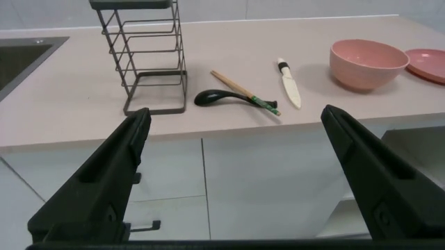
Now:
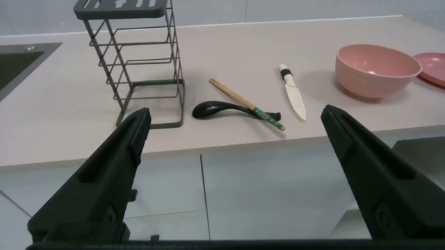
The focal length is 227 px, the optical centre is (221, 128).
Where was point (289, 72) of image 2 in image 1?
[286, 65]
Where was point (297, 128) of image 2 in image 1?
[293, 115]
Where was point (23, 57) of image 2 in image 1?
[32, 50]
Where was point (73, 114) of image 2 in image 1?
[82, 100]
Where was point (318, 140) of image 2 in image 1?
[312, 126]
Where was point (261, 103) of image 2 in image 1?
[259, 92]
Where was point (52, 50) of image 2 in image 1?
[60, 43]
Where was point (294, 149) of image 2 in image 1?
[289, 135]
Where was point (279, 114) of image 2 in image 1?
[275, 102]
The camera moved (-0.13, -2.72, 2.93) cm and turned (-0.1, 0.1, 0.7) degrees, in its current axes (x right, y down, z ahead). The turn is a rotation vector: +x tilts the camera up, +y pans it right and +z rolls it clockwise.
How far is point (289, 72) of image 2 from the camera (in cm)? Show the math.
Match in image 1: (286, 65)
Lens distortion: small
Without the rotation = (286, 65) rotated by (0.1, -0.1, -0.7) degrees = (285, 64)
Parallax in y = 64 - 72 = -8 px, too small to triangulate
Estimated depth ≈ 52.5 cm
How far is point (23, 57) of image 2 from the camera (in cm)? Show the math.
Match in image 1: (32, 50)
Lens distortion: small
Without the rotation = (32, 50) rotated by (0.1, -0.1, -0.7) degrees = (30, 52)
Parallax in x = 30 - 23 = 7 px, too small to triangulate
Estimated depth ≈ 64.8 cm
